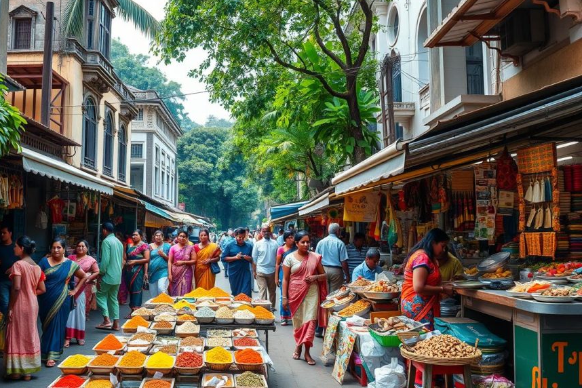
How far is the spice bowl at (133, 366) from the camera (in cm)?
535.5
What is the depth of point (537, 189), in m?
5.83
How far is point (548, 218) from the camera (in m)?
5.86
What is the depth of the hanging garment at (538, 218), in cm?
596.1
